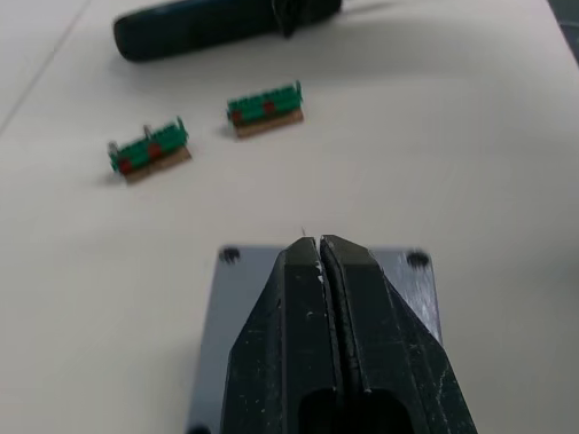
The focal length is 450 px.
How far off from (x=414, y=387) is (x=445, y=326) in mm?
113

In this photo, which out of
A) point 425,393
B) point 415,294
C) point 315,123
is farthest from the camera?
point 315,123

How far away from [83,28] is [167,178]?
194 millimetres

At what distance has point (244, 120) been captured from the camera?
261mm

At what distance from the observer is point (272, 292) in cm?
7.3

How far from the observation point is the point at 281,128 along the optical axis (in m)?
0.265

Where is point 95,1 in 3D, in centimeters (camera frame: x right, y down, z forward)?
(-16.8, -18.7, 38.0)

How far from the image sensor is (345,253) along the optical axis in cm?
7.8

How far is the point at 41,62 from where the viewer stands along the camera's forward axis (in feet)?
1.094

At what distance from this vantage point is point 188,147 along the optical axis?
26.5 cm

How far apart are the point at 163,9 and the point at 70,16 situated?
12.4 centimetres

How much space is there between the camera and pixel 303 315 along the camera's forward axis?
2.60 inches

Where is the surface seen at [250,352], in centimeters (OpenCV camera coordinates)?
(-0.5, 1.9, 6.3)

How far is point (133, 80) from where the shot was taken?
306 millimetres

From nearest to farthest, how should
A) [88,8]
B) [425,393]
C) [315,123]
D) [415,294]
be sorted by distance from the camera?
[425,393] → [415,294] → [315,123] → [88,8]

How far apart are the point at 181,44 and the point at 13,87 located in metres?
0.129

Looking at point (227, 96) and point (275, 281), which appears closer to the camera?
point (275, 281)

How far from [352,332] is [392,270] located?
83 millimetres

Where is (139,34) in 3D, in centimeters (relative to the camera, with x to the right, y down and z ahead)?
(-10.3, -12.5, 30.4)

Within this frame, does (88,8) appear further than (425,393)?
Yes

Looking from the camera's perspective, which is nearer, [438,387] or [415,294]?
[438,387]

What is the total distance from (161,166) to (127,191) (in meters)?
0.023

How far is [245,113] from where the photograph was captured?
257 mm
